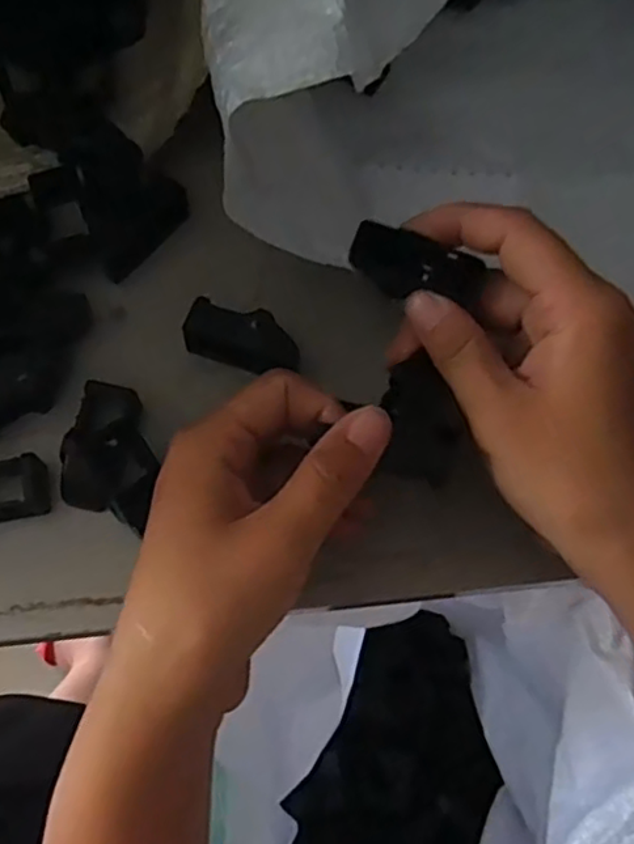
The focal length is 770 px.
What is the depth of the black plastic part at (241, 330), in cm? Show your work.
Edges: (183, 322), (299, 362)
Physical size ≈ 5.1 cm
Size in the image = √((299 − 183)² + (362 − 322)²) = 123 px
Depth = focal length × physical size ÷ size in the image = 770 × 5.1 ÷ 123 = 31.9 cm
